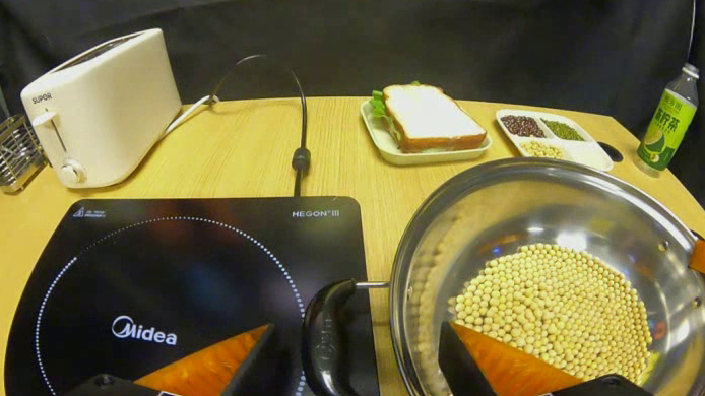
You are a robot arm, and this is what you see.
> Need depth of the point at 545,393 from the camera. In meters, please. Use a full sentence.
Relative to the camera, the point at 545,393 sits at a depth of 0.072 m.
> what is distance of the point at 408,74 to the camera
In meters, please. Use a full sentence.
Seen from the camera, the point at 408,74 lies at a depth of 0.548 m.
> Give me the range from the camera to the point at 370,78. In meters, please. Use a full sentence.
In this image, the depth of the point at 370,78 is roughly 0.552 m.
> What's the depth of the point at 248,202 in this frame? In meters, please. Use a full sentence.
The point at 248,202 appears at a camera distance of 0.240 m.
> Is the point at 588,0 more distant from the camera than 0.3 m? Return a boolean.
true
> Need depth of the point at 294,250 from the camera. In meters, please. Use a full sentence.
Looking through the camera, the point at 294,250 is about 0.203 m away.
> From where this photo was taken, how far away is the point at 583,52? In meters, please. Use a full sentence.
The scene depth at the point at 583,52 is 0.478 m.
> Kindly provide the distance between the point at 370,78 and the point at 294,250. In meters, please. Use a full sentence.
As the crow flies, the point at 370,78 to the point at 294,250 is 0.455 m.
